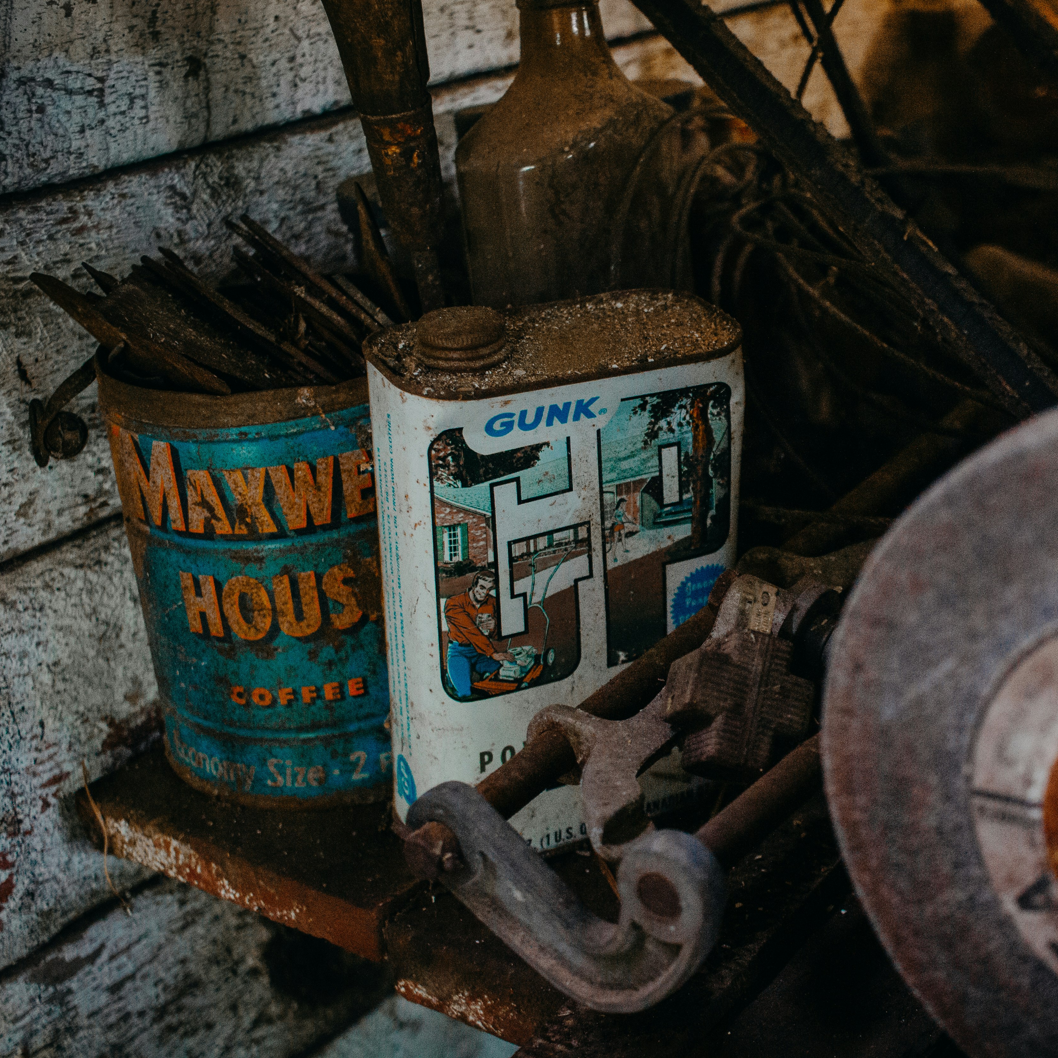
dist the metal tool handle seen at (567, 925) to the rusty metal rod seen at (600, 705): 101 mm
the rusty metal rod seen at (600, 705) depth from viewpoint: 634 mm
